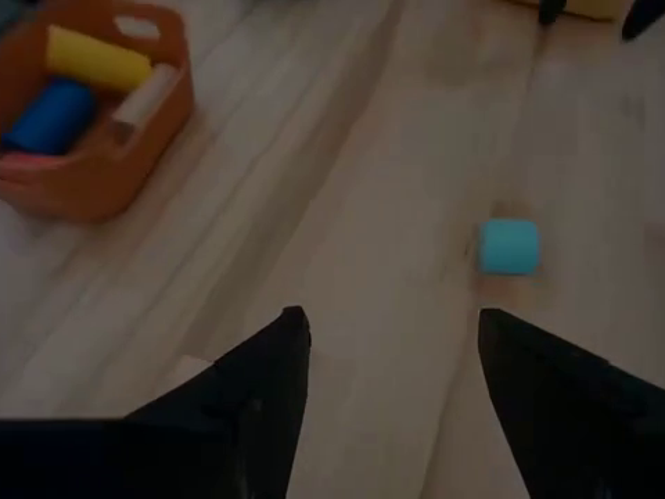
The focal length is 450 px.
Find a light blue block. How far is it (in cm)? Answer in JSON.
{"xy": [509, 236], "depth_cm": 25.4}
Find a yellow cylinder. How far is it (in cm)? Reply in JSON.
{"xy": [86, 60], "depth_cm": 29.5}
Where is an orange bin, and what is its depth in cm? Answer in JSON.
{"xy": [81, 187], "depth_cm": 24.6}
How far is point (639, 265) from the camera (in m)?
0.266
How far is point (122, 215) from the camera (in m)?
0.278
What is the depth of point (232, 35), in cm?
38.3
